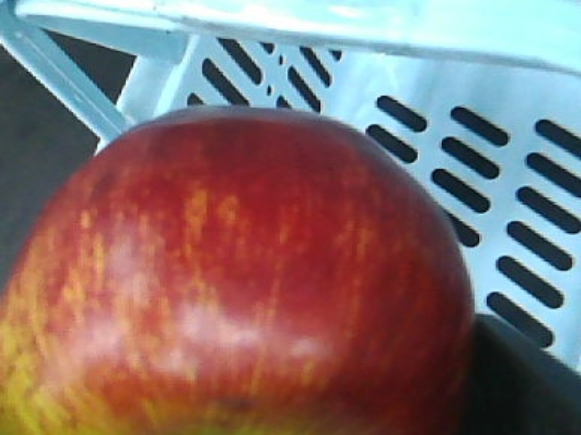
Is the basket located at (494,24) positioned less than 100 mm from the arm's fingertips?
Yes
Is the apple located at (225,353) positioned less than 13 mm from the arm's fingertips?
No
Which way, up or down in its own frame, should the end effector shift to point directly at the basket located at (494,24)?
Up
